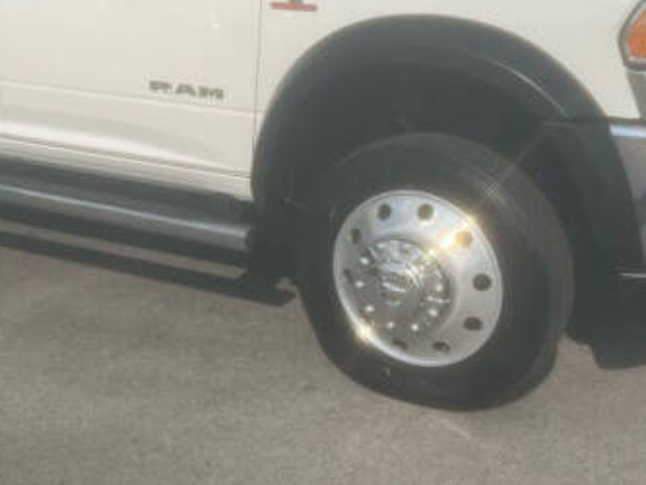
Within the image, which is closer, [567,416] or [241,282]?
[567,416]

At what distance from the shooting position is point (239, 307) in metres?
5.03

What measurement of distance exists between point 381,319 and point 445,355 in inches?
8.8

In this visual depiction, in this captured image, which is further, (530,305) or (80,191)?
(80,191)

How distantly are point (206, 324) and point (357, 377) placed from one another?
0.82 meters

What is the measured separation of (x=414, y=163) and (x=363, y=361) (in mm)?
680

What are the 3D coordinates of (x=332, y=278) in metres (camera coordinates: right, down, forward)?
(0.03, 0.11, 4.16)

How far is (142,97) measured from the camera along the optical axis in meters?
4.51

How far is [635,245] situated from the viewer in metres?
3.76

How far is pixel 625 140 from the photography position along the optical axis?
3682 mm

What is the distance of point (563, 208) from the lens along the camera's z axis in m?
4.03

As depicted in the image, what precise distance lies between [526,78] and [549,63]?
3.3 inches

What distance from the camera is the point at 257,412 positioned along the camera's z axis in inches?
161

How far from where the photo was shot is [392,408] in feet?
13.7

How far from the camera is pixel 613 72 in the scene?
144 inches

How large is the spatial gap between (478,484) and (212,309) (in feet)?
5.32

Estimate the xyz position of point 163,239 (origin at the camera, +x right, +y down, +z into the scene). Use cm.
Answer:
(-73, -1, 587)

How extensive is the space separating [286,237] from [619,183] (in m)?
1.39

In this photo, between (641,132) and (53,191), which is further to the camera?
(53,191)

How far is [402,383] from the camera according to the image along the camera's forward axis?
13.6 feet

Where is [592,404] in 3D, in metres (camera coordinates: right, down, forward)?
(0.84, 0.51, 4.25)
